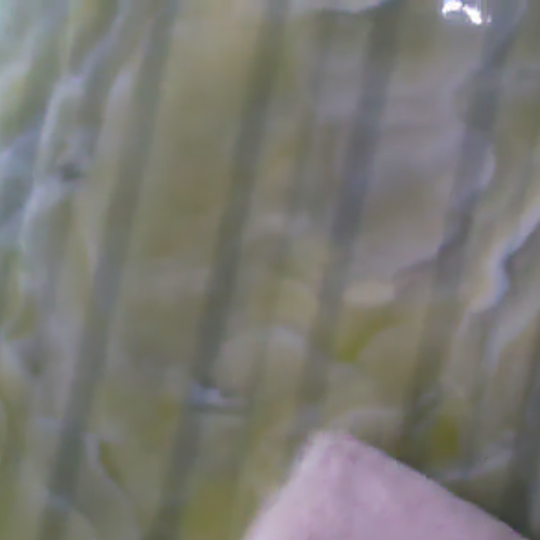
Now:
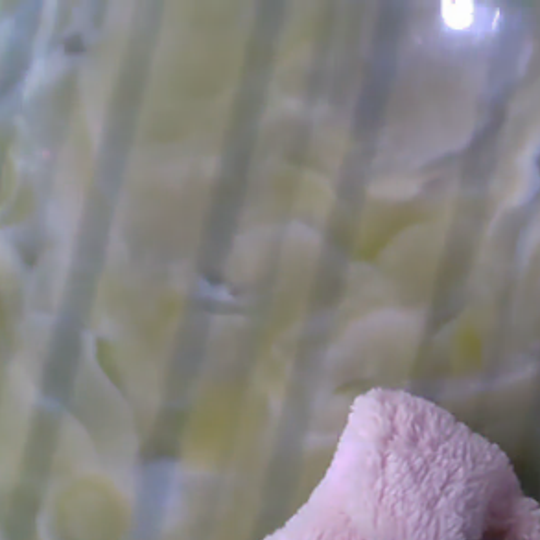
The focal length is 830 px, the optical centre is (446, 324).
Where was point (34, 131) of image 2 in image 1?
[36, 251]
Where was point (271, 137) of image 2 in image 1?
[255, 249]
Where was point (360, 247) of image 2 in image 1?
[340, 349]
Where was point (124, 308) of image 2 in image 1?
[123, 412]
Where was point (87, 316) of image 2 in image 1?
[90, 420]
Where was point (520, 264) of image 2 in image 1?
[490, 361]
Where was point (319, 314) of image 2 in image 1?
[304, 413]
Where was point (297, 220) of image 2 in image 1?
[281, 325]
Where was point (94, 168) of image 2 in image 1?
[93, 283]
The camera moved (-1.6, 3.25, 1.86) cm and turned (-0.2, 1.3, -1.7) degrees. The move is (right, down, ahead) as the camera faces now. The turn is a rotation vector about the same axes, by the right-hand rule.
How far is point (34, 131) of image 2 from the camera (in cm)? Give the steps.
Match in image 1: (36, 251)
Lens distortion: small
Corrected for the turn = (36, 251) rotated by (0.2, -1.3, 1.7) degrees = (15, 235)
Disparity in y = 235 − 131 = 104 px
Pixels from centre = 235 − 324 = -89 px
Depth = (focal length × move down − pixels from centre × move ahead) ÷ disparity = (830 × 3.25 − (-89) × 1.86) ÷ 104 = (2697.5 − (-165.54)) ÷ 104 = 2863.04 ÷ 104 = 27.5 cm
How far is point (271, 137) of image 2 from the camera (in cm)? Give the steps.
Match in image 1: (255, 249)
Lens distortion: small
Corrected for the turn = (255, 249) rotated by (0.2, -1.3, 1.7) degrees = (237, 240)
Disparity in y = 240 − 137 = 103 px
Pixels from centre = 240 − 324 = -84 px
Depth = (focal length × move down − pixels from centre × move ahead) ÷ disparity = (830 × 3.25 − (-84) × 1.86) ÷ 103 = (2697.5 − (-156.24)) ÷ 103 = 2853.74 ÷ 103 = 27.7 cm
